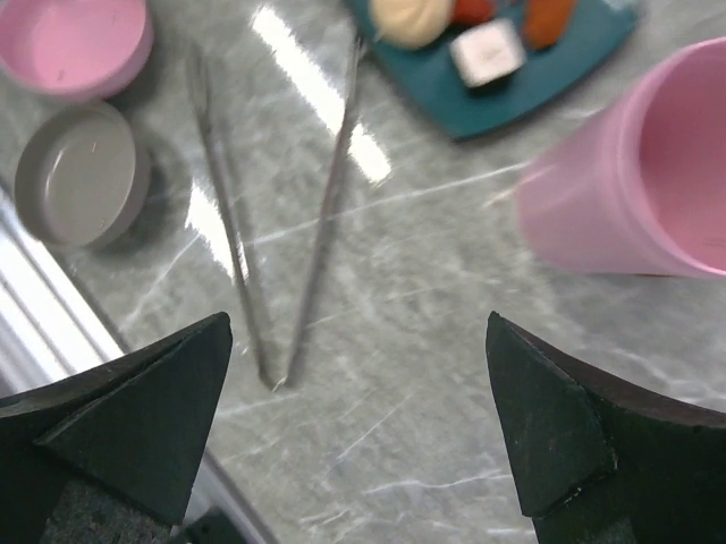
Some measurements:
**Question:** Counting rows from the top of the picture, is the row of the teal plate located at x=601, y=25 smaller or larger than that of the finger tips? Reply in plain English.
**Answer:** The row number is smaller for the teal plate located at x=601, y=25.

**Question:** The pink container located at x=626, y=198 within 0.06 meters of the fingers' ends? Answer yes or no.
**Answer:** no

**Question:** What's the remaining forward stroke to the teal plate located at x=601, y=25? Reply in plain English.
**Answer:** Along the gripper's pointing direction, the teal plate located at x=601, y=25 lies ahead of the fingertips by 27.3 centimeters.

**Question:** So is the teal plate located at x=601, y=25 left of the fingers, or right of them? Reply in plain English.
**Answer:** The teal plate located at x=601, y=25 is positioned to the gripper's right.

